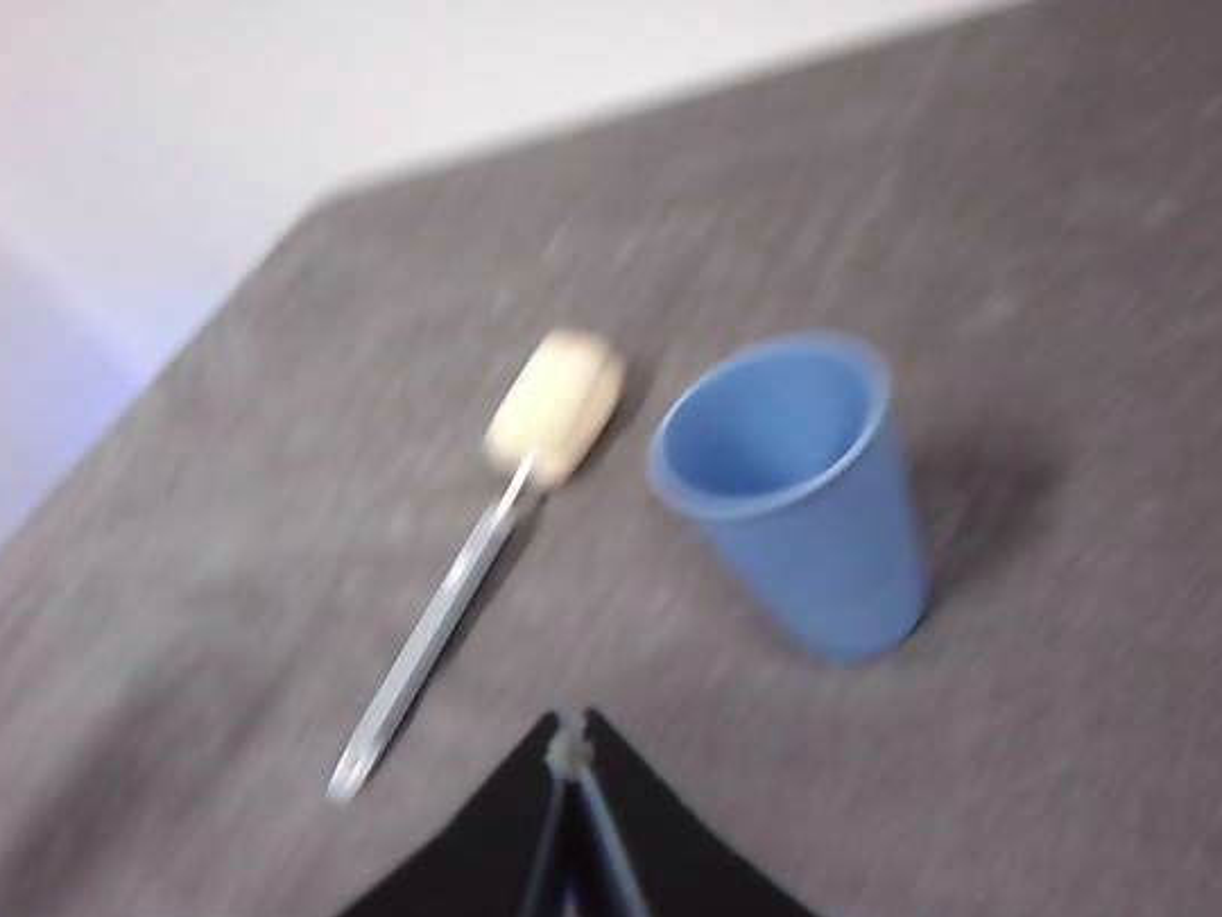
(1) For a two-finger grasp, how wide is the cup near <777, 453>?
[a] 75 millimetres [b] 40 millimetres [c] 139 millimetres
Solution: a
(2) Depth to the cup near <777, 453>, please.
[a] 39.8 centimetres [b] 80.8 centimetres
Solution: a
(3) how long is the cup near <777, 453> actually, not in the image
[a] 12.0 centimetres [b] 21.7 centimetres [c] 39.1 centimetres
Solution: a
